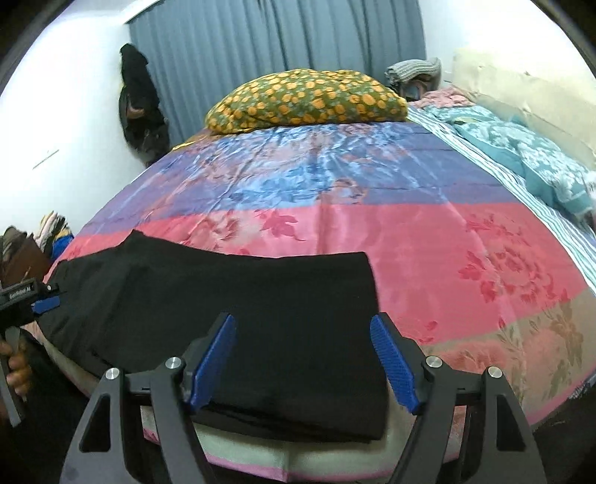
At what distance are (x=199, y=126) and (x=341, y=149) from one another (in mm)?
2401

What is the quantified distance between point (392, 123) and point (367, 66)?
1.744 meters

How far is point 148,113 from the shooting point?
173.5cm

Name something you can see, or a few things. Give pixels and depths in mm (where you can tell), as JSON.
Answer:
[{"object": "teal blanket", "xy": [522, 156]}, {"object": "yellow-dotted pillow", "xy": [306, 101], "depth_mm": 830}, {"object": "bedcover", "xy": [447, 261], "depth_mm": 242}, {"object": "pants", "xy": [242, 317], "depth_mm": 203}]

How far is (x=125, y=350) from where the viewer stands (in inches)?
6.91

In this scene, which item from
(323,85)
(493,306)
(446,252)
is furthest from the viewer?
(323,85)

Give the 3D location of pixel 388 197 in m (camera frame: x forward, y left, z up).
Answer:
(0.375, -0.152, 0.105)

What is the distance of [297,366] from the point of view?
0.532 feet

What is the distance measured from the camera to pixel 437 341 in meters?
0.170

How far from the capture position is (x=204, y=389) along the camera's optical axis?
66 mm

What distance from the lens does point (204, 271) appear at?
25.3 cm

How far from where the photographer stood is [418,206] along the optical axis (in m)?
0.343

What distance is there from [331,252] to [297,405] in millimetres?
185

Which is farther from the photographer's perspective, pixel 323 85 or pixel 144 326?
pixel 323 85

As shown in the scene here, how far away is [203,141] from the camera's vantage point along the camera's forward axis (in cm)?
101.8

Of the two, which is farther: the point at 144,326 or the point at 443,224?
the point at 443,224

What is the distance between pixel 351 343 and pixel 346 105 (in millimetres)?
965

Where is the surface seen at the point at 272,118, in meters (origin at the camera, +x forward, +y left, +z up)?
(0.906, 0.131, 0.632)
